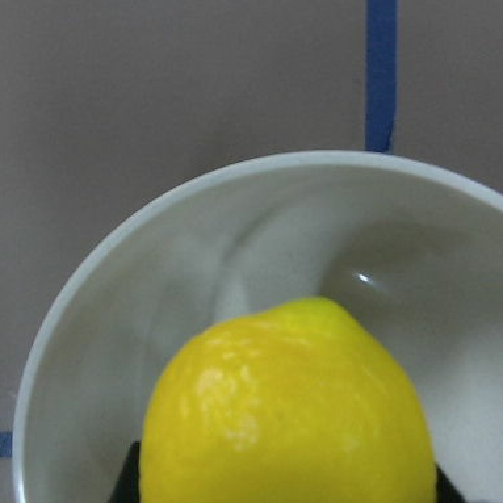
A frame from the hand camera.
jaw alignment to the lemon at (288, 453): 0.1 cm right, 1.7 cm up
